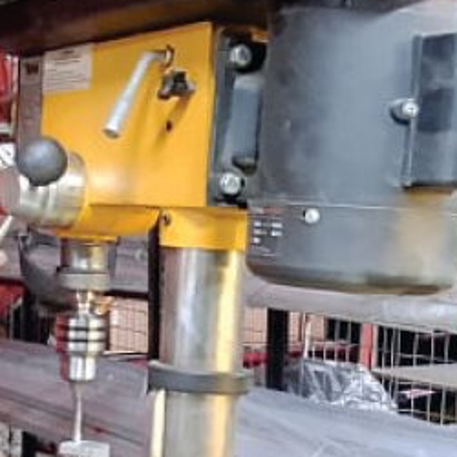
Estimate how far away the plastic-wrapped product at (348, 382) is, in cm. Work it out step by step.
Edge pixels: (287, 386), (393, 399)
Physical size ≈ 32.8 cm
Size in pixels = √((393 - 287)² + (399 - 386)²) = 107 px
Focal length ≈ 1000 px
Distance from the camera = focal length · physical size / size in pixels = 1000 · 32.8 / 107 = 306.5 cm
